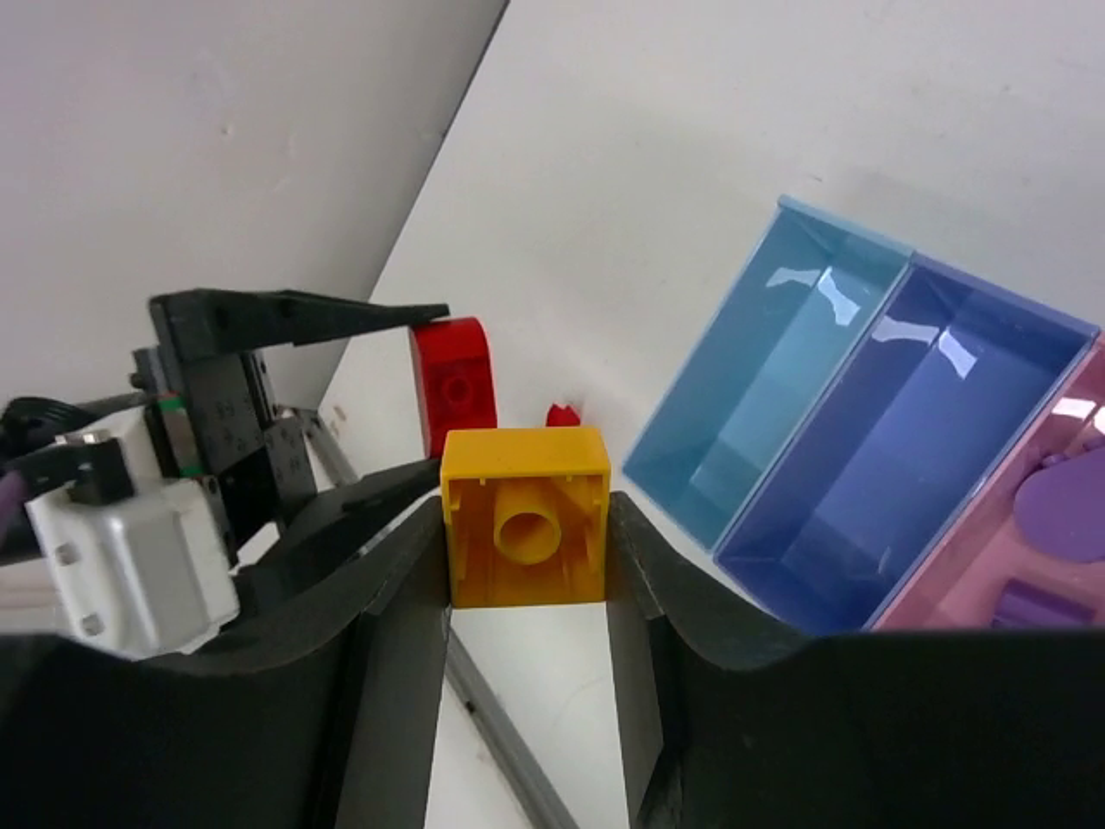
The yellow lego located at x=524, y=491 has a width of 3 cm.
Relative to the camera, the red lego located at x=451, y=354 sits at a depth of 30 cm.
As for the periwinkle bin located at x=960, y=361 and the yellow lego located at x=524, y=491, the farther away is the periwinkle bin.
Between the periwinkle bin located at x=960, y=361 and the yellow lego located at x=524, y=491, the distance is 29 cm.
